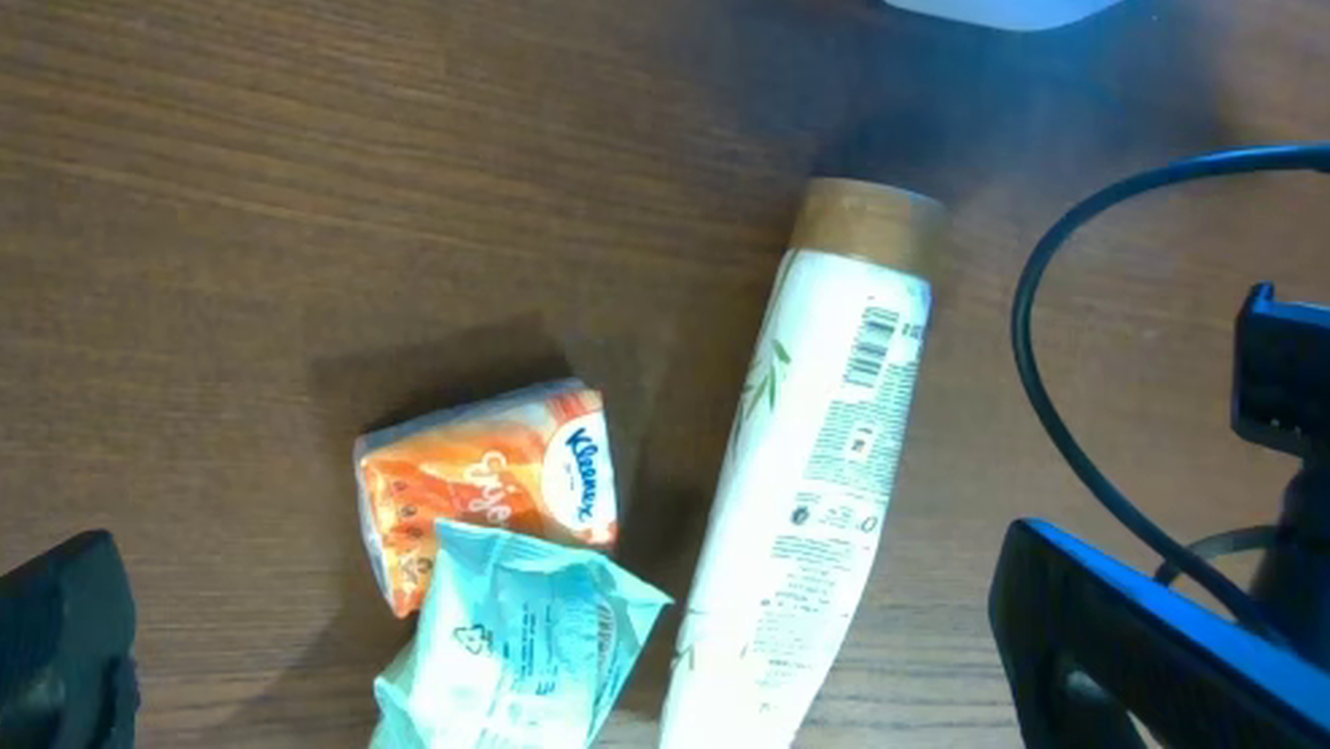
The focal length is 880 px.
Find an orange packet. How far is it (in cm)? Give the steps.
Pixel: (502, 462)
Edge pixels: (365, 532), (607, 451)
Apparent size = √((607 − 365)² + (532 − 451)²) = 255 px
Actual size ≈ 7.5 cm
Distance from the camera = focal length × actual size / apparent size = 880 × 7.5 / 255 = 25.9 cm
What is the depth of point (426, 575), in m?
0.255
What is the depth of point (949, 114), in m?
0.342
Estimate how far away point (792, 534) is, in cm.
28.5
